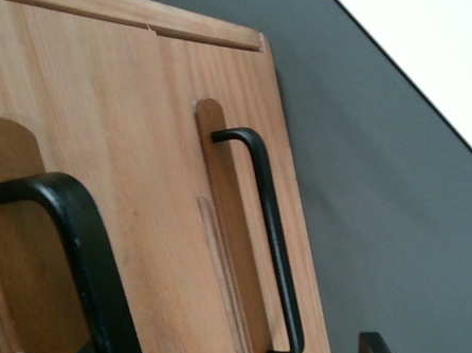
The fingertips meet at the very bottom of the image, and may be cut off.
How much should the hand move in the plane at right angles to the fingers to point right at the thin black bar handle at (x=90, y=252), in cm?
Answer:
left 4.3; up 4.0
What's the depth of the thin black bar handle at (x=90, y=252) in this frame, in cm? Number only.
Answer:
12.7
